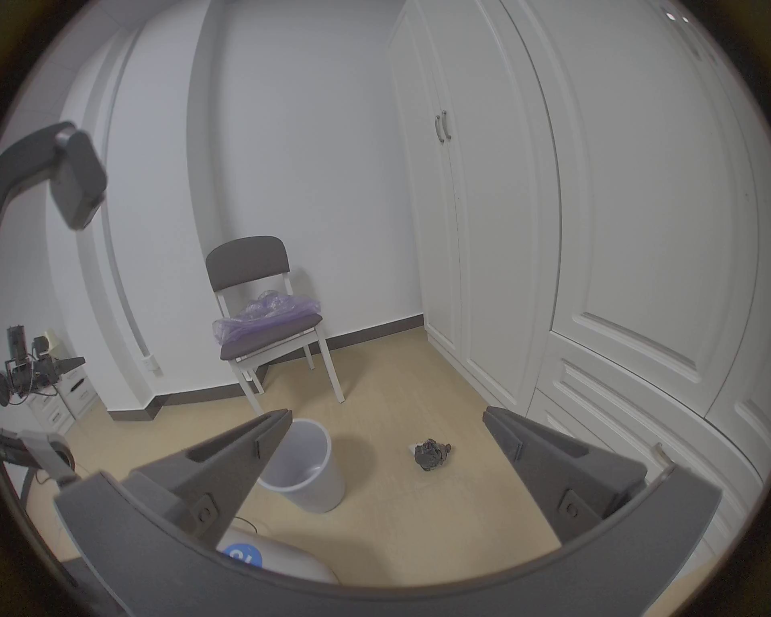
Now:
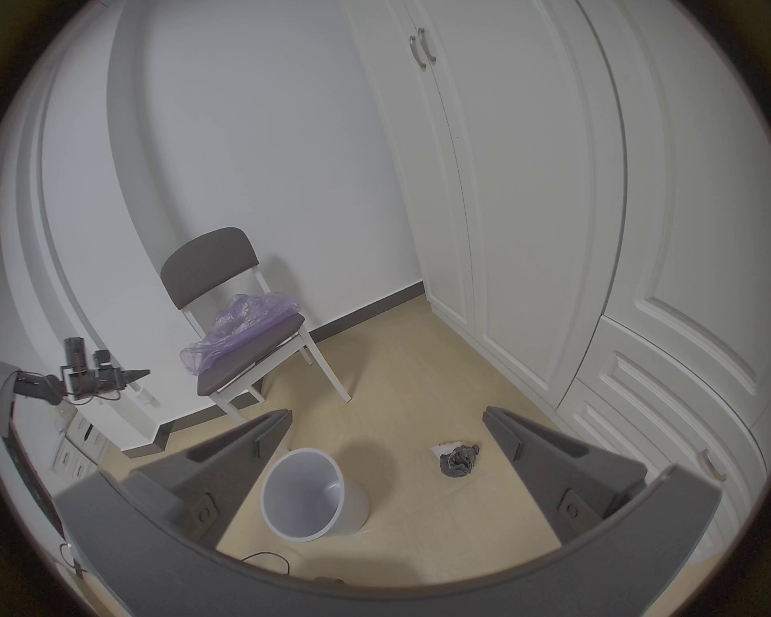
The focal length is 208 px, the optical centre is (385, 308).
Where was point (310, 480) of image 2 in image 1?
[296, 456]
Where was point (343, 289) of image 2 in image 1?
[353, 308]
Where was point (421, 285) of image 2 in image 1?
[421, 317]
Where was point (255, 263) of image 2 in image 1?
[287, 270]
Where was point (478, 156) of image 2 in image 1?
[470, 214]
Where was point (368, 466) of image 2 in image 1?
[350, 456]
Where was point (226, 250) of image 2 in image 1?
[265, 253]
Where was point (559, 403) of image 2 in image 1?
[526, 417]
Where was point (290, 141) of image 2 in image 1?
[332, 178]
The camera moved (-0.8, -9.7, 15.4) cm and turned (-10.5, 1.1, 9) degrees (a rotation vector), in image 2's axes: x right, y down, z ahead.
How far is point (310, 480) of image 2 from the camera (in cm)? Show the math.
Match in image 1: (296, 456)
Lens distortion: too large to triangulate
Depth ≈ 49.0 cm
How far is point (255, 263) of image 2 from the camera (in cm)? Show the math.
Match in image 1: (287, 270)
Lens distortion: too large to triangulate
Depth ≈ 77.7 cm
